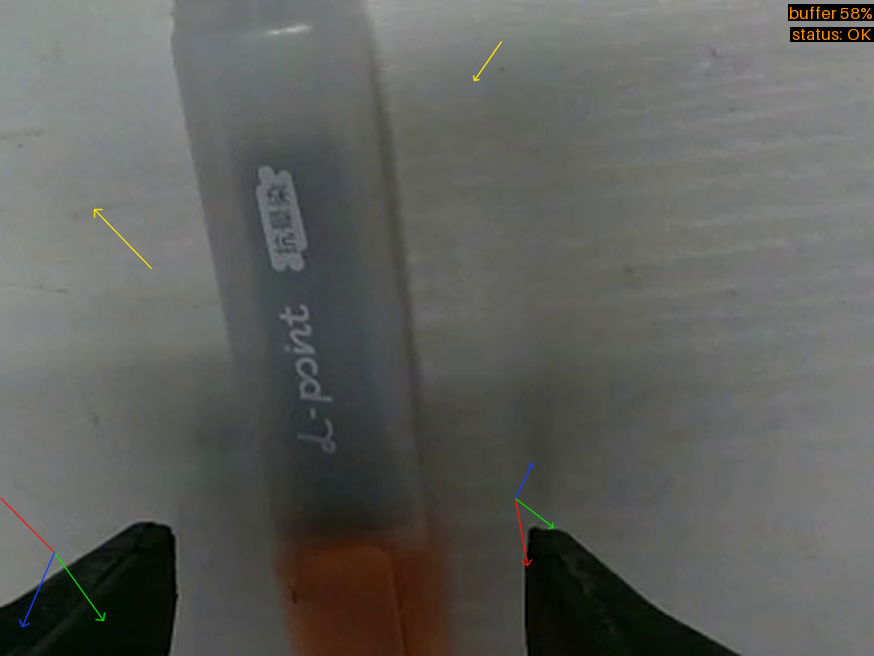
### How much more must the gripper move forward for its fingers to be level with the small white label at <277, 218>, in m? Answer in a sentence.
The axial distance from the jaws to the small white label at <277, 218> is 0.020 metres.

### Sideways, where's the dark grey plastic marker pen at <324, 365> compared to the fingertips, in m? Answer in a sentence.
Laterally, the dark grey plastic marker pen at <324, 365> lies away from the gripper tips by 0.002 metres to the left.

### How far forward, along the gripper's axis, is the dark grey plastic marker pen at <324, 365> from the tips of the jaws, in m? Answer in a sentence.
Ignoring sideways offset, the dark grey plastic marker pen at <324, 365> is ahead of the fingertips along the gripper's pointing direction by 0.011 metres.

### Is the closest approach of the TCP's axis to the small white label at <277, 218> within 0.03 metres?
no

